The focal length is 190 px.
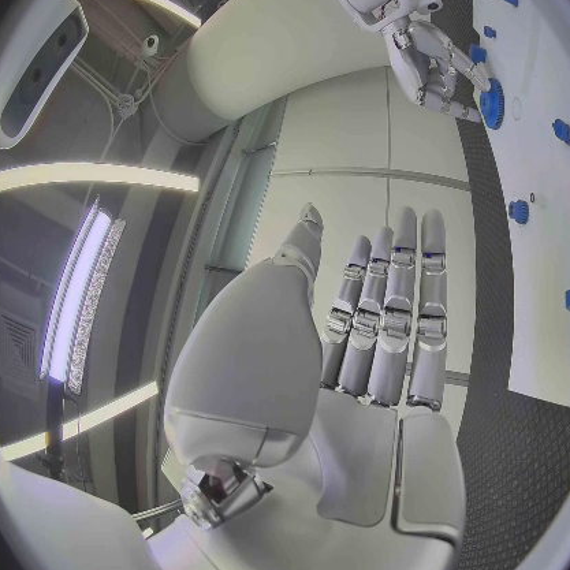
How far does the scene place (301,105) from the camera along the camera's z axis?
122.9cm

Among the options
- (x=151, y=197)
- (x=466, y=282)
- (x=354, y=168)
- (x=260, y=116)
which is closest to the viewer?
(x=466, y=282)

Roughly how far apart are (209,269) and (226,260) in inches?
9.33

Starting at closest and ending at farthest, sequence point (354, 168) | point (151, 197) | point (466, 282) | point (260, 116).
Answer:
point (466, 282) → point (354, 168) → point (151, 197) → point (260, 116)

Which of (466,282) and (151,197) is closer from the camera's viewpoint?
(466,282)

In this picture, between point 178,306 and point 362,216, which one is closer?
point 362,216

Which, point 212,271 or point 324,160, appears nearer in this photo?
point 324,160

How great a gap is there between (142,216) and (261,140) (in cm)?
142.6

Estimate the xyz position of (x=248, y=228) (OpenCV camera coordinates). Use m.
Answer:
(-0.361, -0.433, 1.748)

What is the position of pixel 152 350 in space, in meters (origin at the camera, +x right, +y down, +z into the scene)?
(-1.316, 0.516, 1.542)

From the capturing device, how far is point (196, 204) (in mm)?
1580

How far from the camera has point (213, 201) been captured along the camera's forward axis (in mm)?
1766

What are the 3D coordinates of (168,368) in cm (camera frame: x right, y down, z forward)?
(-116.8, 66.3, 159.5)

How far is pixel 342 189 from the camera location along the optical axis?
100.1cm

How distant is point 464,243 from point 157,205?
2423 millimetres

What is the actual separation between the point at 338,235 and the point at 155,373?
1.87 meters

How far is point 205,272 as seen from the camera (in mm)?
1887

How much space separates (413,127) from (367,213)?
0.60 metres

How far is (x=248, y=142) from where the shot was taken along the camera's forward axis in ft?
6.40

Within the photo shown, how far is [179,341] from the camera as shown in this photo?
1.69m

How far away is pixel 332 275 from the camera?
969 millimetres

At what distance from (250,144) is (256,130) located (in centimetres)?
17.2

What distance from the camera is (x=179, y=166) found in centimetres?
162.9
